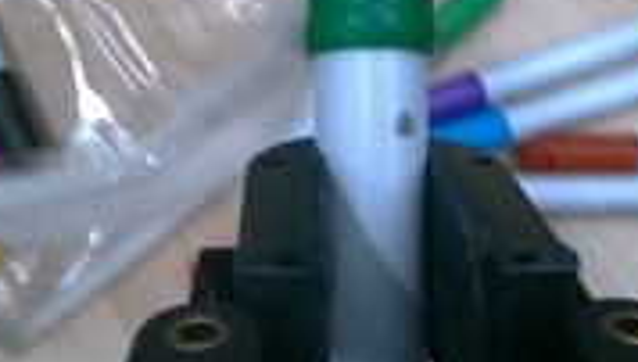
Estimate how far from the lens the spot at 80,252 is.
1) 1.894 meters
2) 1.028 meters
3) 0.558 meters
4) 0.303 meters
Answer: 4
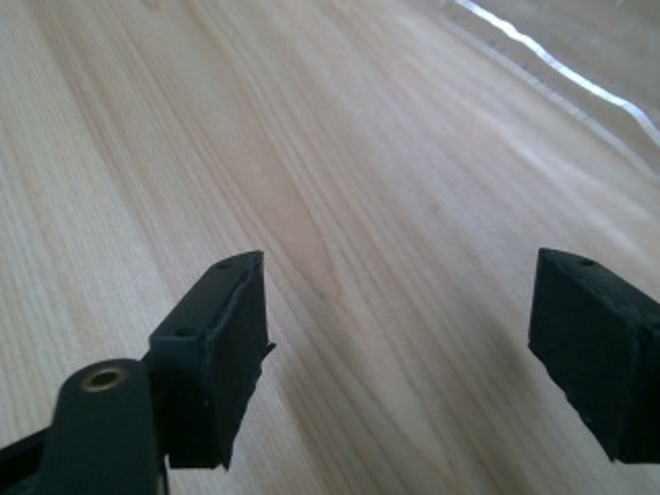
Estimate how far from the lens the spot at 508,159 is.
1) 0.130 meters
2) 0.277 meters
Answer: 1
